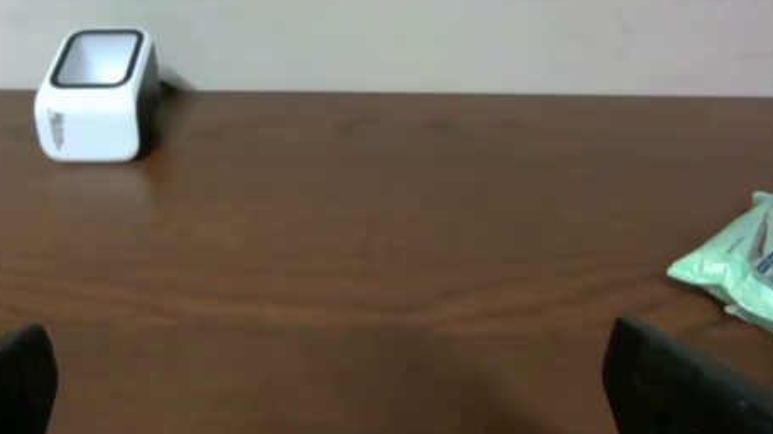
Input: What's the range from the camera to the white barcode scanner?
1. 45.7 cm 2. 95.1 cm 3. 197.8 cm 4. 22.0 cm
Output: 1
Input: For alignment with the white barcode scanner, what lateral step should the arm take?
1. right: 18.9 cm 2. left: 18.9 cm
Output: 2
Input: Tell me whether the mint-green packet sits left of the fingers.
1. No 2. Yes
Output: 1
